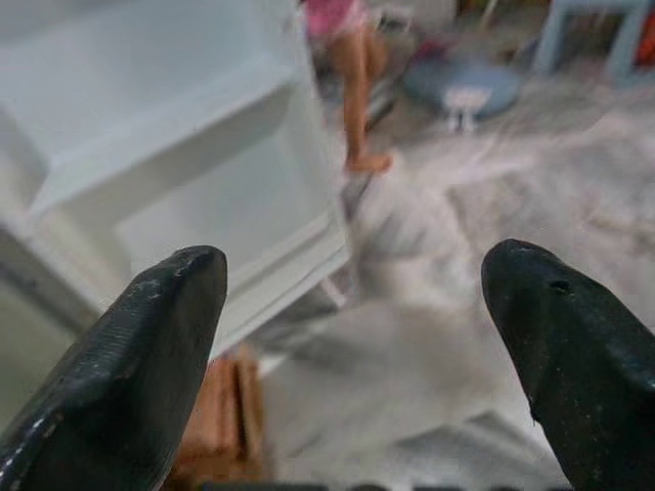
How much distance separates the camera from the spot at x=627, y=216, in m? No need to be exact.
1.06 meters or so.
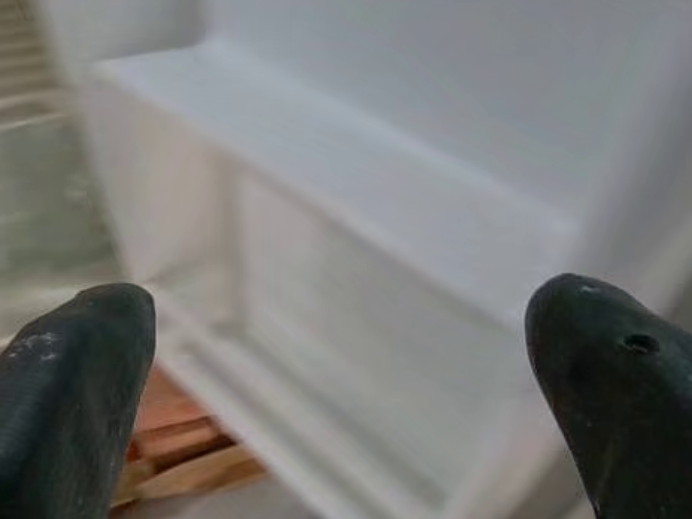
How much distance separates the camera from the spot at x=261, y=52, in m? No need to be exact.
0.37 meters or so.
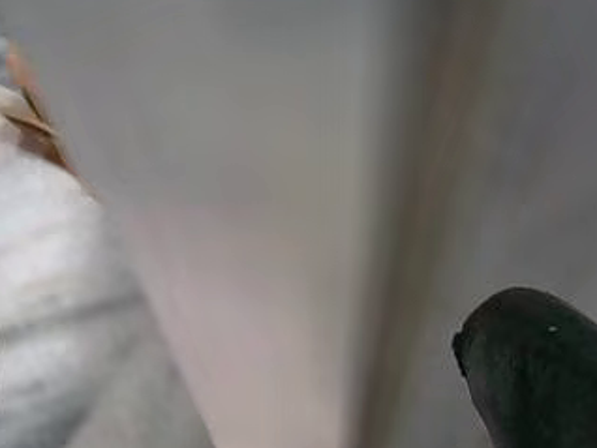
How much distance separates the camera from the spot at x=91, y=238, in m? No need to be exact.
0.88 meters or so.
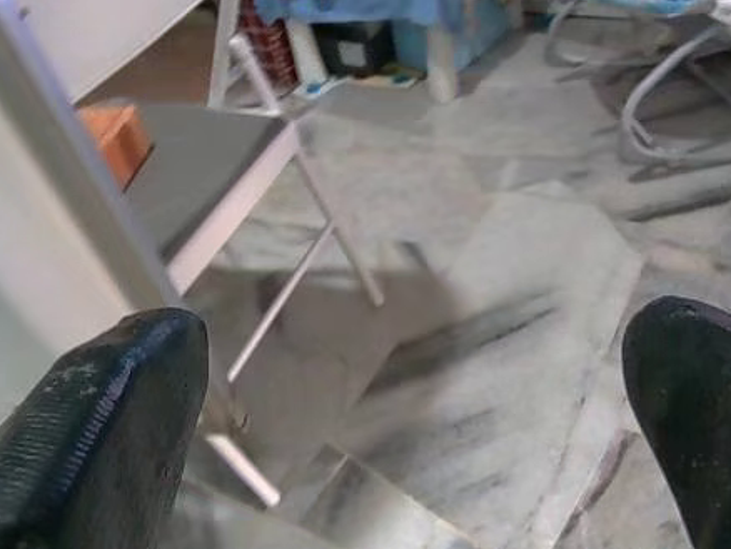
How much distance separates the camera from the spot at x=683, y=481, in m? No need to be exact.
0.08 meters or so.
